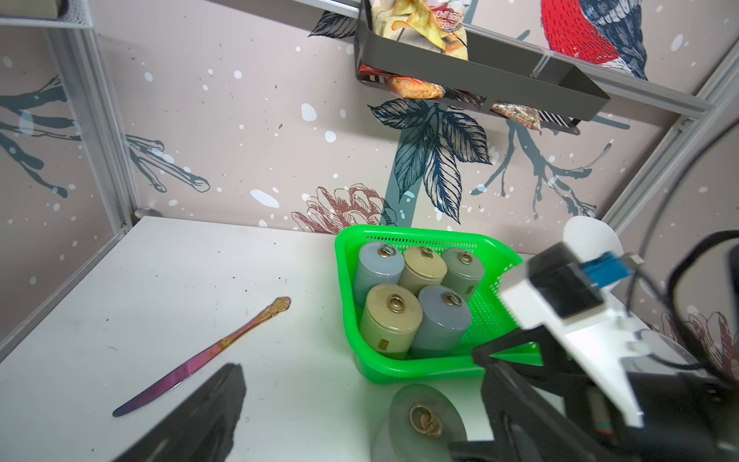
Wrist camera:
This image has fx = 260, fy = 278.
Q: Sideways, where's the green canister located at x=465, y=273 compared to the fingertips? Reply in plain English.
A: The horizontal offset in the image from the tool tip to the green canister located at x=465, y=273 is 17.8 cm right.
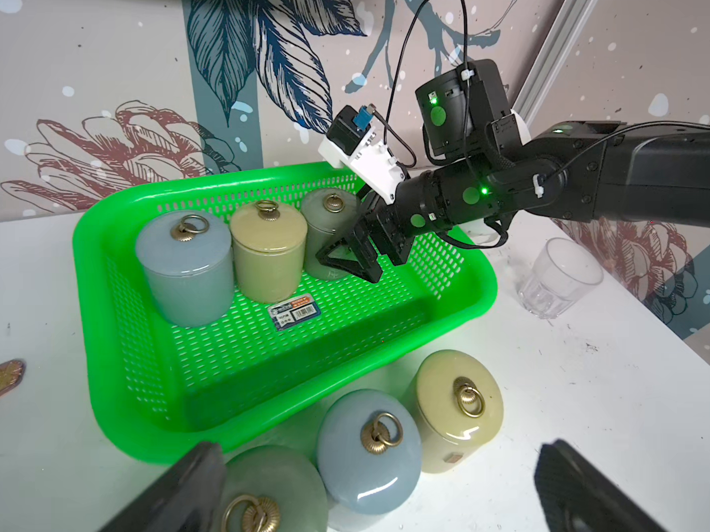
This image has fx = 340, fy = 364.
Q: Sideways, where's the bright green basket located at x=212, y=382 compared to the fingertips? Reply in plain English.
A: The horizontal offset in the image from the tool tip to the bright green basket is 16.4 cm left.
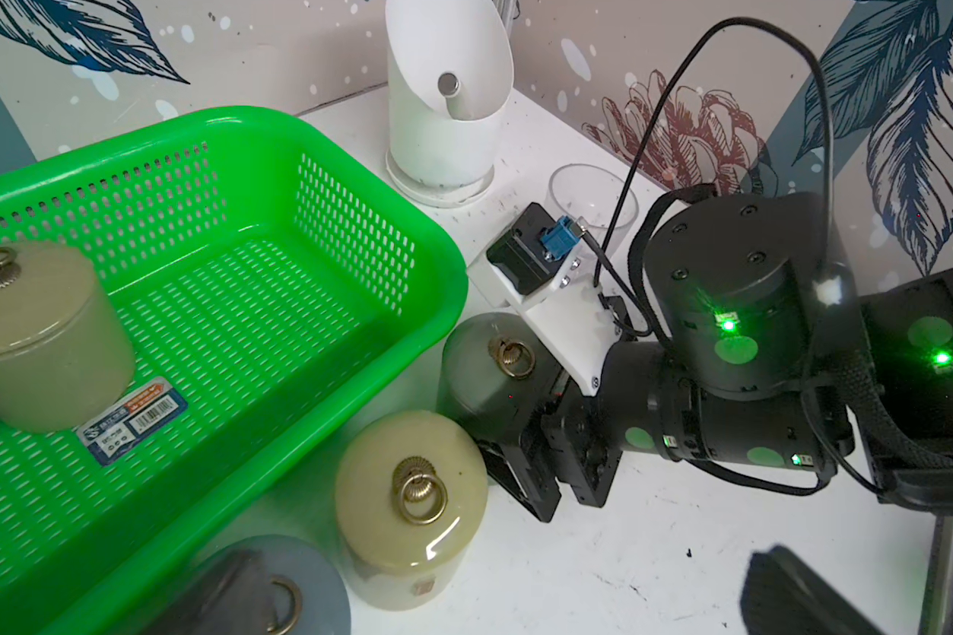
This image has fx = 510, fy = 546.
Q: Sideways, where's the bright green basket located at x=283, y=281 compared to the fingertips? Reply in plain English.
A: The horizontal offset in the image from the tool tip to the bright green basket is 19.1 cm left.
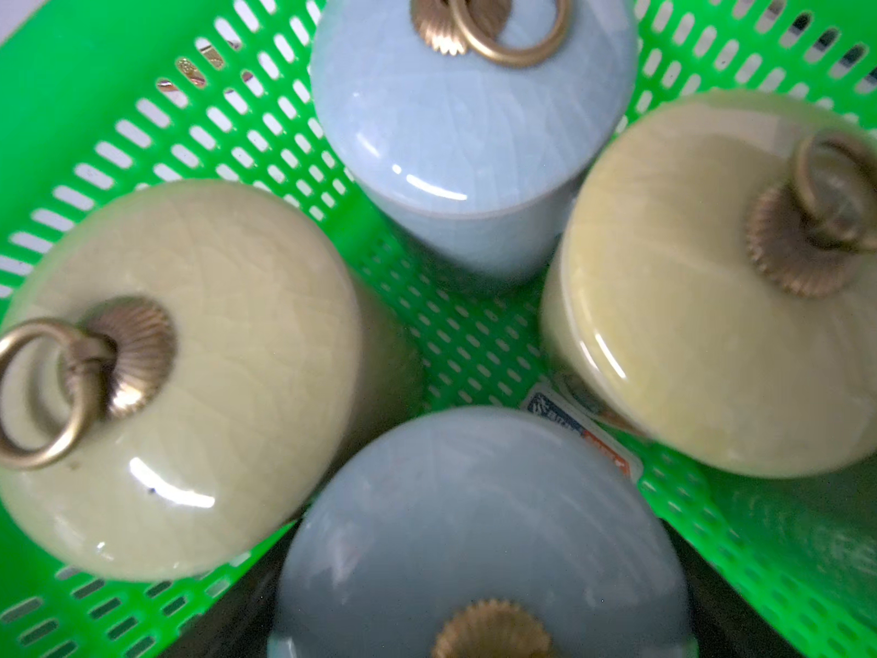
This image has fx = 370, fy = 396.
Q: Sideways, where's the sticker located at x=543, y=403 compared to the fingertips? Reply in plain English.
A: The horizontal offset in the image from the tool tip to the sticker located at x=543, y=403 is 2.8 cm right.
